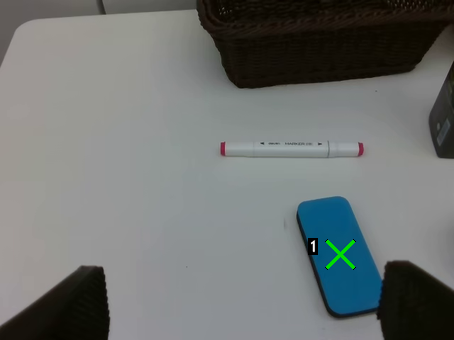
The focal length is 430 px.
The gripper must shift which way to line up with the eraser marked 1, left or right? Right
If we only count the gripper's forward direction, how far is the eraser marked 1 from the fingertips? 21.1 cm
